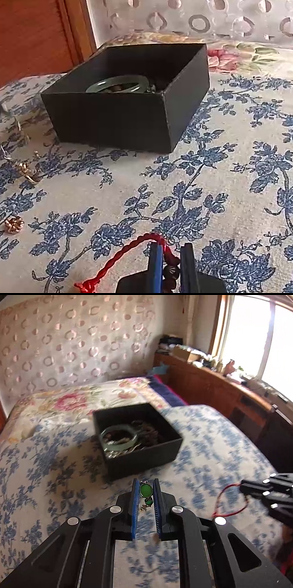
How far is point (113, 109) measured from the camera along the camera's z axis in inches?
9.47

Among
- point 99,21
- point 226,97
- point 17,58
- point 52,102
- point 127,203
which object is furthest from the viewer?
point 99,21

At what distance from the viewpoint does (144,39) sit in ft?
4.69

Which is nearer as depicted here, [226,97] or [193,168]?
[193,168]

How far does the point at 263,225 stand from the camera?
0.560 feet

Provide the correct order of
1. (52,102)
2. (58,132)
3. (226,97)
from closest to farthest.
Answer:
1. (52,102)
2. (58,132)
3. (226,97)

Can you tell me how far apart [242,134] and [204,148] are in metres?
0.04

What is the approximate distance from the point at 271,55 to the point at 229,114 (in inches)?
40.96

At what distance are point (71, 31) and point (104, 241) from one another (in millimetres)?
1416

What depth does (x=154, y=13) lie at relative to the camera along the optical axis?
2108 millimetres

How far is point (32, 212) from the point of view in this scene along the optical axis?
222 mm

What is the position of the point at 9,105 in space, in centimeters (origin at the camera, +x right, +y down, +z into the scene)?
(-22.1, -7.1, 43.4)

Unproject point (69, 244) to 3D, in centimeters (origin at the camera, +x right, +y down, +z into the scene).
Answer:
(-5.4, 6.6, 18.9)

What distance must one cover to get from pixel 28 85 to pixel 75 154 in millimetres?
276

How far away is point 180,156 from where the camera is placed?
0.799 ft

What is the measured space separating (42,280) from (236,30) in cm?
212.9

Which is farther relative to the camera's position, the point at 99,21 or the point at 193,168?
the point at 99,21

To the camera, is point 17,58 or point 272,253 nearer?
point 272,253

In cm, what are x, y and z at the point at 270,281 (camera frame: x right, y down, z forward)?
(6.8, 7.4, 13.9)

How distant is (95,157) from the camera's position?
0.27m

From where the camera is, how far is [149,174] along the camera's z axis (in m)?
0.23

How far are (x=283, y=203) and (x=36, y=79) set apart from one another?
1.509 feet

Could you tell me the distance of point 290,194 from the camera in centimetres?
18.7
